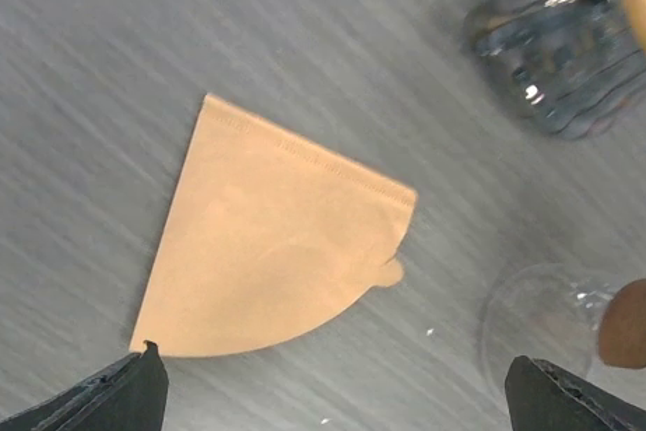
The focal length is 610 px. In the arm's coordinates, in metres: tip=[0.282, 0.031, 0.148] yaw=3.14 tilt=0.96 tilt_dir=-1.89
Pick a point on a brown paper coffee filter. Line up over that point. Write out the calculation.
Brown paper coffee filter: pixel (270, 241)
Where the gripper would land: (226, 345)
Gap right in the image ≈ 0.020 m
Gap up in the image ≈ 0.047 m
Image right, in the arm's axes = (cos(yaw), sin(yaw)) = (cos(3.14), sin(3.14)) = (-1.000, 0.002)
Image up, in the arm's axes = (-sin(yaw), cos(yaw)) = (-0.002, -1.000)
Move = gap right × image right + gap up × image up = 0.020 × (-1.000, 0.002) + 0.047 × (-0.002, -1.000) = (-0.020, -0.047) m
Target = tip + move = (0.282, 0.031) + (-0.020, -0.047) = (0.262, -0.016) m
Distance to move = √((-0.020)² + (-0.047)²) = 0.051 m
Lined up before the move (within 0.02 m)? 0.051 ≥ 0.02, so no
